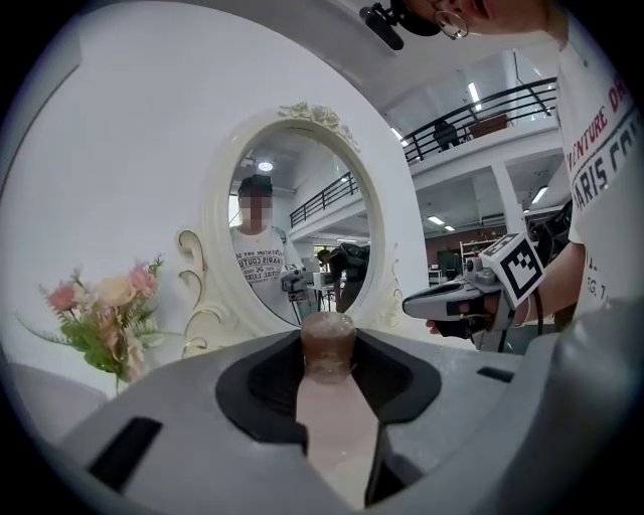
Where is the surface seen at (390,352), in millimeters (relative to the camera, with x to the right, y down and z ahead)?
(37, 52, 70)

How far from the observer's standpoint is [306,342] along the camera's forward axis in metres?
0.10

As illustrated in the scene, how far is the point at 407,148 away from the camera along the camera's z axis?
9.844 ft

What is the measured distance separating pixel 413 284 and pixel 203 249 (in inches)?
30.84

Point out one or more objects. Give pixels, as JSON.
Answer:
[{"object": "oval mirror", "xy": [303, 232]}]

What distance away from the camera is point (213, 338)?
0.21 meters

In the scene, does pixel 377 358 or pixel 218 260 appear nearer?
pixel 377 358

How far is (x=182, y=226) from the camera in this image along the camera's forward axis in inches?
7.58

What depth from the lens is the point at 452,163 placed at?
195.0 cm

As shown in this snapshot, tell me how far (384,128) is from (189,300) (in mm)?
1271

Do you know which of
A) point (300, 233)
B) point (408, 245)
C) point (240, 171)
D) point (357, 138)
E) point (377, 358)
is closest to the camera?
point (377, 358)

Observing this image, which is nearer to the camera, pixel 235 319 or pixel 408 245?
pixel 235 319

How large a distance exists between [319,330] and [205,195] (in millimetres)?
279

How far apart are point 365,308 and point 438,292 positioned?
0.25 meters

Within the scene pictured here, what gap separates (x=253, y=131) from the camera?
262mm

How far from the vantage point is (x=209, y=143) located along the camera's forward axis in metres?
0.22

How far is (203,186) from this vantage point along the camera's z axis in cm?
21.2

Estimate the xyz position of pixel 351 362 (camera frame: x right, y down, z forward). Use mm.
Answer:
(21, 77, 95)
